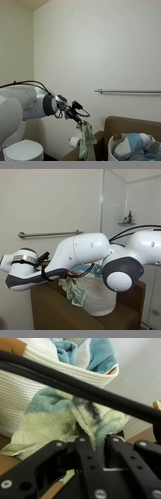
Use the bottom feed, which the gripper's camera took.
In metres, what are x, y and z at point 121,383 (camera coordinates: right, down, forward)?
(0.343, -0.301, 1.445)

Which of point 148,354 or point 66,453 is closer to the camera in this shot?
point 66,453

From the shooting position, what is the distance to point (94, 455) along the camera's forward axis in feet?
0.335

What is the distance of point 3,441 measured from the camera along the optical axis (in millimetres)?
537

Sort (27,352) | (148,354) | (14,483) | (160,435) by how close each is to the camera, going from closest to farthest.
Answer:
(14,483)
(27,352)
(160,435)
(148,354)

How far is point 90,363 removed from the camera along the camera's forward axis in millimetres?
572

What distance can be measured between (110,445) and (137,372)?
4.481 feet

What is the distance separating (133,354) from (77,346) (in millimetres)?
837

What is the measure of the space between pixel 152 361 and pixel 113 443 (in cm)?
136.3

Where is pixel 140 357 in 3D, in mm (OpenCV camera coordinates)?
(437, -452, 1274)

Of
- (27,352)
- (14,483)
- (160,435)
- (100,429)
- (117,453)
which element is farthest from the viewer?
(160,435)

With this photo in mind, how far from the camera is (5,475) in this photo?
0.280ft

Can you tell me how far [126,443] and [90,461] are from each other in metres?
0.045

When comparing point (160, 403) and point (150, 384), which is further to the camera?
point (150, 384)

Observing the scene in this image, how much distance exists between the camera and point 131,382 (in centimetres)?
144.1

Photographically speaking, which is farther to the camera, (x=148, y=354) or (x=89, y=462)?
(x=148, y=354)

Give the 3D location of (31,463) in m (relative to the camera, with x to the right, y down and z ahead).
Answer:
(-0.029, 0.027, 0.096)

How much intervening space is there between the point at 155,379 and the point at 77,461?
58.93 inches

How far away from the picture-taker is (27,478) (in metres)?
0.085

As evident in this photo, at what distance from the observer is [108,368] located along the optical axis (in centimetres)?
54.1

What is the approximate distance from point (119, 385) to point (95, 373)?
112.0 centimetres

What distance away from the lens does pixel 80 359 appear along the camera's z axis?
1.766 feet

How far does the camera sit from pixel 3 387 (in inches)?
15.00
